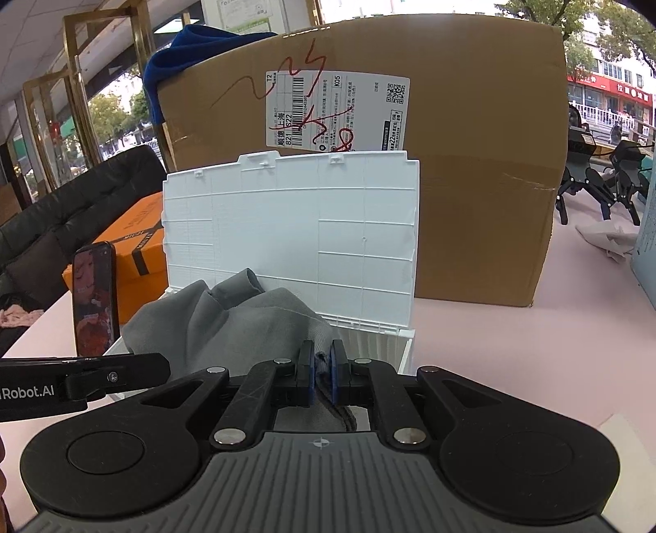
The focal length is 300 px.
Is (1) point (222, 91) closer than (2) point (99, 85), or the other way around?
(1) point (222, 91)

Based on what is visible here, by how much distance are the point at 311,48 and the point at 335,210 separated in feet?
0.52

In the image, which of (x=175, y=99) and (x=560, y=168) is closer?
(x=560, y=168)

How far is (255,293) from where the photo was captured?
20.6cm

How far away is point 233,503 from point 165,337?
15.4 cm

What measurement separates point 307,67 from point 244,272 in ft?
0.60

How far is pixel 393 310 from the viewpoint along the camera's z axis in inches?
6.88

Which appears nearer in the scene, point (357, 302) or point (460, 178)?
point (357, 302)

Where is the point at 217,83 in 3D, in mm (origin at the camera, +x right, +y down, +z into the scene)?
(-102, -193, 255)

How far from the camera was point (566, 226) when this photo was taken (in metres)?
0.40

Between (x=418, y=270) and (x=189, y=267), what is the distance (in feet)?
0.73

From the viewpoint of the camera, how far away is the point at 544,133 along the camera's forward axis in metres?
0.17

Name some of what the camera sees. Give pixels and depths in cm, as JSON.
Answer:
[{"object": "lid", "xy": [295, 230], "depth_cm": 19.1}]

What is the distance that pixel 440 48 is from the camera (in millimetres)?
174

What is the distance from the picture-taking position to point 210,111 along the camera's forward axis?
277 mm

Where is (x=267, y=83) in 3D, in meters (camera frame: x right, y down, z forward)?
(-0.047, -0.177, 0.241)

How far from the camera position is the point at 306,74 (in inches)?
8.85

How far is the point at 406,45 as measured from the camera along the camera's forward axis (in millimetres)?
183
